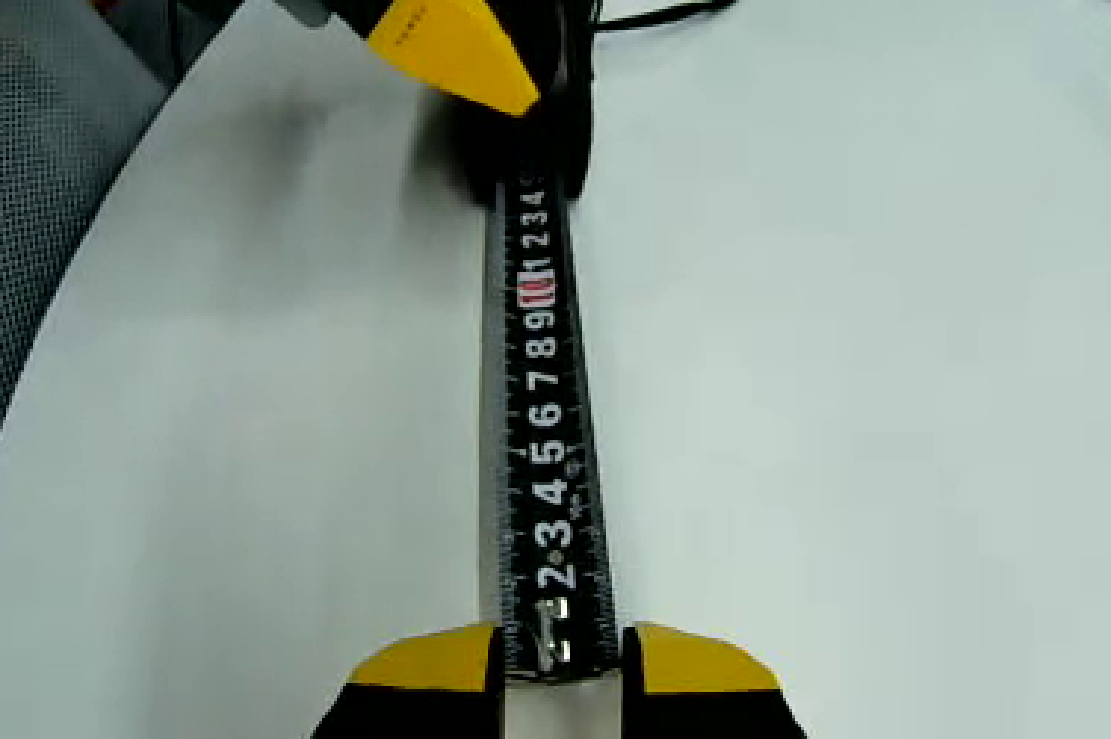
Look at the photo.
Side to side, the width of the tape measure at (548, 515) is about 23mm.
